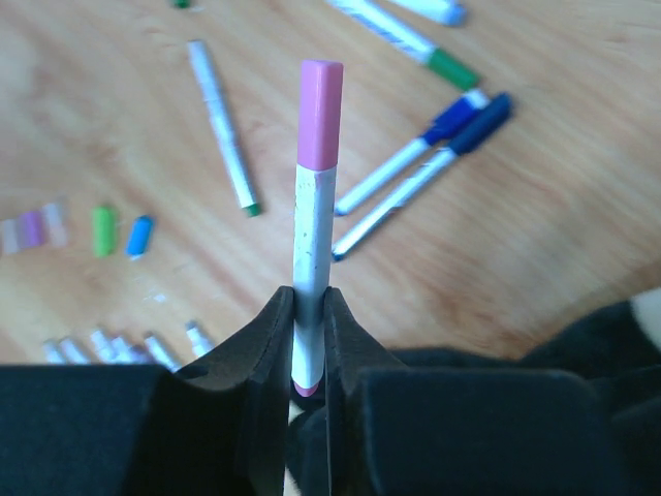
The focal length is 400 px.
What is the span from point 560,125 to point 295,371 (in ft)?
0.636

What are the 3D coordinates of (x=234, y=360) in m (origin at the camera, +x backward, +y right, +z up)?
(-0.081, -0.019, -0.023)

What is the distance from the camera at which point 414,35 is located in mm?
230

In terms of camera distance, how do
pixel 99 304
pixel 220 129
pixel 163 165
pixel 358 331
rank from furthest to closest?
pixel 99 304 > pixel 163 165 > pixel 220 129 > pixel 358 331

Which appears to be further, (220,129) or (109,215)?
(109,215)

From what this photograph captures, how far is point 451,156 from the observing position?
0.764 ft

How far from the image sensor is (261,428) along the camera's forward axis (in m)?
0.071

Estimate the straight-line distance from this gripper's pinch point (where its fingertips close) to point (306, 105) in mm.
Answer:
69

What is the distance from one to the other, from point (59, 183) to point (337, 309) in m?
0.338

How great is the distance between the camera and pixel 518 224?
0.771ft

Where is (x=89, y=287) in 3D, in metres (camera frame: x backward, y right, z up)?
(-0.353, -0.211, -0.037)

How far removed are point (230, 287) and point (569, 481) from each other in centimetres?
29.2

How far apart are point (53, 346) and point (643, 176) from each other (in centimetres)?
47.5

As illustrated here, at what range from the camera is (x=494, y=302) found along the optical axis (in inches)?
9.67

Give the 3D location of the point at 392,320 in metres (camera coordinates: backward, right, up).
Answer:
(-0.268, 0.044, -0.050)

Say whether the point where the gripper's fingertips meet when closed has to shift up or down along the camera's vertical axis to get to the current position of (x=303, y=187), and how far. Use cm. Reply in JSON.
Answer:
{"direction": "up", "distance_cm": 3.7}

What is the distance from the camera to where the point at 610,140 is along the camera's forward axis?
21.4 centimetres

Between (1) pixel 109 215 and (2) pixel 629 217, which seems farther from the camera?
(1) pixel 109 215

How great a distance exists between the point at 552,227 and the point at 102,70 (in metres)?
0.343

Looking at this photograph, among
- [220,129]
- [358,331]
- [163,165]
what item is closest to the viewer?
[358,331]

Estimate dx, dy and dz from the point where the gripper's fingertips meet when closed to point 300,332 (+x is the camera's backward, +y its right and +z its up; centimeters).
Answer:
(0.3, -0.4, -1.2)

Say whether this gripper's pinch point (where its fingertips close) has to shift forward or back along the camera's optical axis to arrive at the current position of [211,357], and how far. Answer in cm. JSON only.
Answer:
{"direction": "back", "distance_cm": 6.4}

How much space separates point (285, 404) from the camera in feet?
0.365

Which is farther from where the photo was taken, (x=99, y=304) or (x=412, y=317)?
(x=99, y=304)

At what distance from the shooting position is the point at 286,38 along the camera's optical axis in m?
0.263

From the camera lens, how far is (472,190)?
0.789 ft

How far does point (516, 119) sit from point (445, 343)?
0.142 metres
